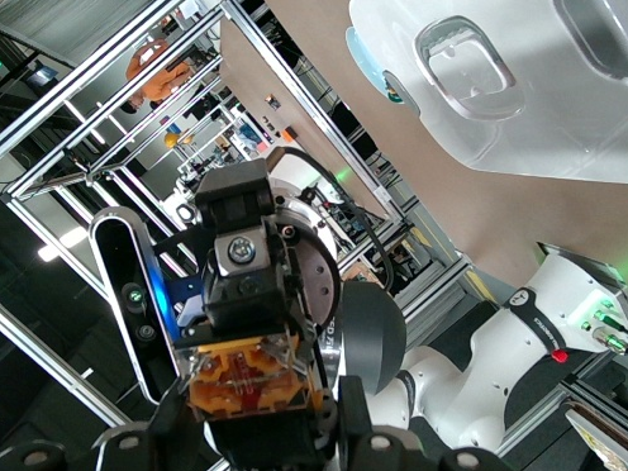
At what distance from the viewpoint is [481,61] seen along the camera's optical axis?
1.220 ft

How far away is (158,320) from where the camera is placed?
0.196 meters

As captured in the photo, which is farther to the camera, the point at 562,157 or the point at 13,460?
the point at 562,157

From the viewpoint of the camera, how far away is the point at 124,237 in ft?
0.638

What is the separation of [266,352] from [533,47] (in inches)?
11.04

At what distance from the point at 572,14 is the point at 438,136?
285 millimetres

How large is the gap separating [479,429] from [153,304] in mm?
743

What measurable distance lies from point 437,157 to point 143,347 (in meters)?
1.018

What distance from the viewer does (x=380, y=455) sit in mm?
112

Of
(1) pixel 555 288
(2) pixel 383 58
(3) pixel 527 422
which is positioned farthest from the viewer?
(3) pixel 527 422

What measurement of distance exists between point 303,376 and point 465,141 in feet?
1.388

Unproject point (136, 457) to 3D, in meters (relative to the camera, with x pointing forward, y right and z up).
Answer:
(0.111, -0.040, -0.050)

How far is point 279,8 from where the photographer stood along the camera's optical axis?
1309mm

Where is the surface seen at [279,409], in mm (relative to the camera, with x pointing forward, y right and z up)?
(130, -9, -46)

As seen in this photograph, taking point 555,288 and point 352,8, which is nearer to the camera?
point 352,8

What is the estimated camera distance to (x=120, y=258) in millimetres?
196

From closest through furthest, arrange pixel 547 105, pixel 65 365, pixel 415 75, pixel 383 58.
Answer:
1. pixel 547 105
2. pixel 415 75
3. pixel 383 58
4. pixel 65 365

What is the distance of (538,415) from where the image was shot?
5.802ft

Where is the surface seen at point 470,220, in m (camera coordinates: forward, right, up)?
(1.268, 0.402, 0.038)

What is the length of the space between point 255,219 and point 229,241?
1.1cm

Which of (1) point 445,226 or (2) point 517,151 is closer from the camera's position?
(2) point 517,151

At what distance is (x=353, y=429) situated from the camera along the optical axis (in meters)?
0.125

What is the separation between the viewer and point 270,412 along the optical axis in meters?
0.131
